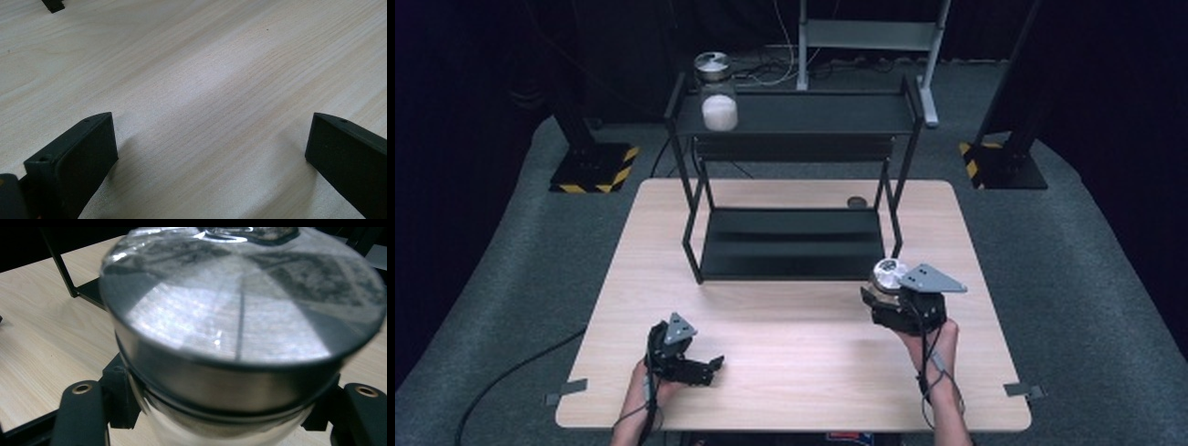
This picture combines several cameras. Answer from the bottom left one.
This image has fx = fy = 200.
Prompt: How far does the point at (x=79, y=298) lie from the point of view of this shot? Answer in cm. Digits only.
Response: 37.6

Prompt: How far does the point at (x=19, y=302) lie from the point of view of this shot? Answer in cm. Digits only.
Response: 36.1

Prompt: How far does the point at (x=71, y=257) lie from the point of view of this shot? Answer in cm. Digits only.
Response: 51.0

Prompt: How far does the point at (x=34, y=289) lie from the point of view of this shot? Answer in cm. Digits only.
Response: 39.5

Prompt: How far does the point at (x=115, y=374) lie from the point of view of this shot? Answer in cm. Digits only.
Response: 7.3

